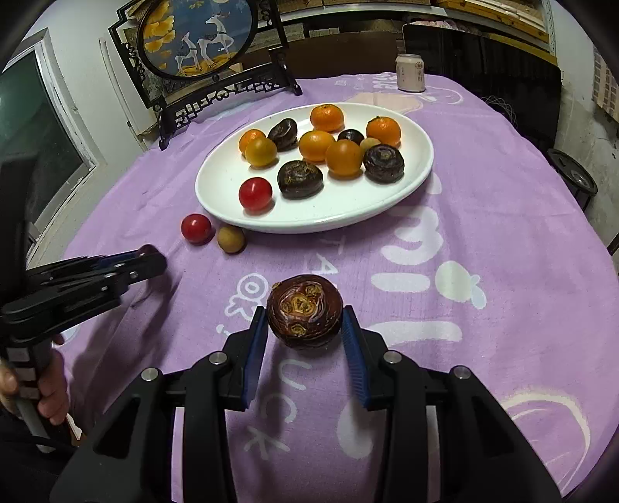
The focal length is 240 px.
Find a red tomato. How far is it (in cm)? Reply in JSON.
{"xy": [255, 194], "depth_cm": 19.7}
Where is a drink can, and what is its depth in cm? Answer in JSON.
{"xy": [410, 72], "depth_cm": 36.2}
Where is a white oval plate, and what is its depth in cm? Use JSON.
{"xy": [410, 182], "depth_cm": 17.0}
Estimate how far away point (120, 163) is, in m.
1.03
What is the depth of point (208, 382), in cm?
6.4
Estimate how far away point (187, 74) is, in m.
0.42
